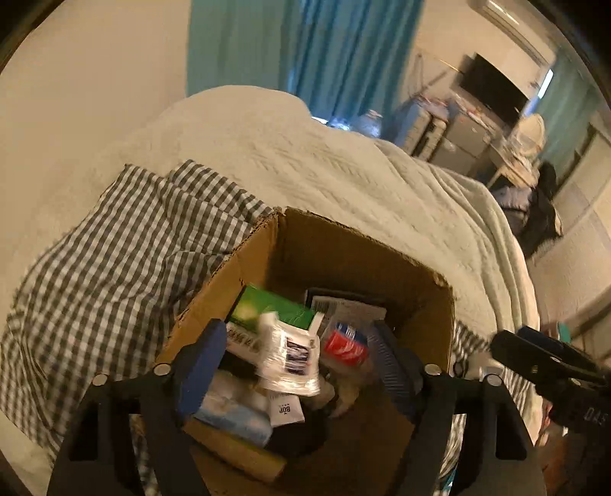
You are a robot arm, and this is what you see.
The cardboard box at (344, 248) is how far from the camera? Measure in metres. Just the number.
0.262
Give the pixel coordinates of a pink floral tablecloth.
pink floral tablecloth not visible
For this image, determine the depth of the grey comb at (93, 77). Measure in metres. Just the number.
can't see any grey comb
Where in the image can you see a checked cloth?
(96, 267)
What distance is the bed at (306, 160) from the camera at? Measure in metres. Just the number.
0.492
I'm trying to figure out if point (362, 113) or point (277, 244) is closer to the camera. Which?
point (277, 244)
